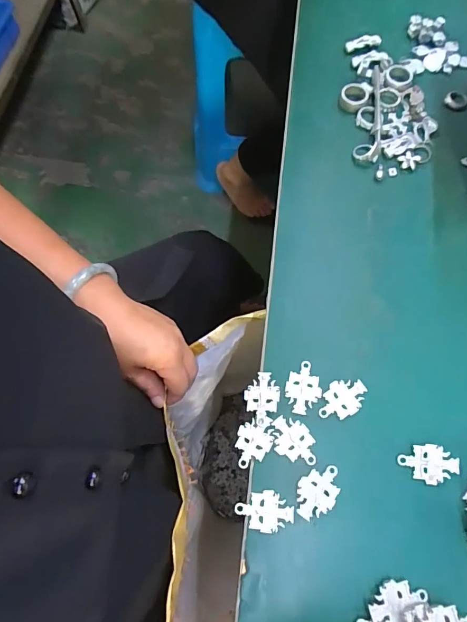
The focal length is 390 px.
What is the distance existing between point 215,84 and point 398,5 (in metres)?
0.610

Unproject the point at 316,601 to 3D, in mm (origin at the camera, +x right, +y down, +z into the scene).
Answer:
(53, 185, 240)

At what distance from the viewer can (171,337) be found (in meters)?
0.367

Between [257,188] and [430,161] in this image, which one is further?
[257,188]

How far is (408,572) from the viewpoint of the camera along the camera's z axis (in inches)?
9.49

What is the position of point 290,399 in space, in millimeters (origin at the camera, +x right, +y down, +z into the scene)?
(42, 65, 282)

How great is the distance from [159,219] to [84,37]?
813 millimetres

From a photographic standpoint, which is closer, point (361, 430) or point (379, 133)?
point (361, 430)

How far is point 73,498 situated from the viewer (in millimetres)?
187

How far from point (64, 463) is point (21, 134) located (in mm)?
1490

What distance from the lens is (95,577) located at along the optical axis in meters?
0.196

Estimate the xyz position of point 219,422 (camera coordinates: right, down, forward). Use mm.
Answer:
(-27, 222, 768)

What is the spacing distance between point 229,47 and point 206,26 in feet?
0.189

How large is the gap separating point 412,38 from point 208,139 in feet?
2.498

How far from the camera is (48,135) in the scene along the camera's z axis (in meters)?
1.363

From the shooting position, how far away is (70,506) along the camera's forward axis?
18.4cm

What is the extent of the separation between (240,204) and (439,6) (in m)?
0.745

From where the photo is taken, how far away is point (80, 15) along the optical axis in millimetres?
1489

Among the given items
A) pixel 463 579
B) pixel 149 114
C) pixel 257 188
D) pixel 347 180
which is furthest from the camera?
pixel 149 114

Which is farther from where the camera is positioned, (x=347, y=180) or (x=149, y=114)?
(x=149, y=114)

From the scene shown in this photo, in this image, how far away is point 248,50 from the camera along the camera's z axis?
819mm

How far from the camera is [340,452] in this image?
26.8cm

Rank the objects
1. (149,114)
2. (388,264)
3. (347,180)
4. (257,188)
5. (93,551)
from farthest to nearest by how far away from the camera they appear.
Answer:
(149,114) > (257,188) > (347,180) > (388,264) > (93,551)
